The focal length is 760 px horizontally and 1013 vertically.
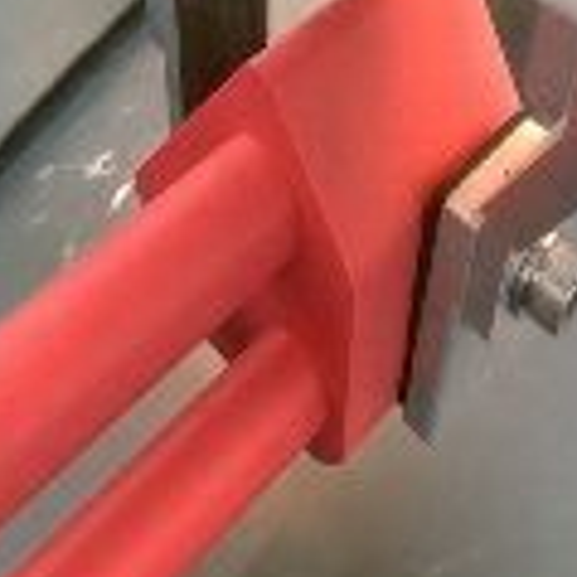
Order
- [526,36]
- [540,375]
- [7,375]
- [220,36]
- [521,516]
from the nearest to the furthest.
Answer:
[7,375]
[220,36]
[521,516]
[540,375]
[526,36]

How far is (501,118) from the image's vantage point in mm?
134

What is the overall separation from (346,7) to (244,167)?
0.084 ft

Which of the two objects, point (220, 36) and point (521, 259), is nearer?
point (521, 259)

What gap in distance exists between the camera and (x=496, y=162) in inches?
4.68

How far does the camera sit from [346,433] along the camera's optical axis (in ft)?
0.43

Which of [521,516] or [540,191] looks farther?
[521,516]

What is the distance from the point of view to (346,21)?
122 mm

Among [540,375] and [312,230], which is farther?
[540,375]

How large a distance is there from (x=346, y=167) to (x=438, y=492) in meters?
0.09

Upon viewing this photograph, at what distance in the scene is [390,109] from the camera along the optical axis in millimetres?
123

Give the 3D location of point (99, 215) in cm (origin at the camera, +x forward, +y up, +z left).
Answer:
(24.9, 1.7, 6.1)

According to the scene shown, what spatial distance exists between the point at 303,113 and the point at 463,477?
0.338 ft

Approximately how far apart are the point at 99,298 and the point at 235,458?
0.03 m

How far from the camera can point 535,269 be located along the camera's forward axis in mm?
118

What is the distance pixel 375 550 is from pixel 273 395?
0.07 metres

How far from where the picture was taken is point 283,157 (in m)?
0.12

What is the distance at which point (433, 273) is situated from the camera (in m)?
0.12

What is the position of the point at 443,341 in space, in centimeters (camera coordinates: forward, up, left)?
(12.6, -0.7, -2.6)

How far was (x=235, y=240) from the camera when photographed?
114 mm

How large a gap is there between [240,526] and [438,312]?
0.270 feet

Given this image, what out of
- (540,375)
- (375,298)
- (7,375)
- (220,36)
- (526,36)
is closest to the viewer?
(7,375)

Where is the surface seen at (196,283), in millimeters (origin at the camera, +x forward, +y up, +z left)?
(111, 0, 13)
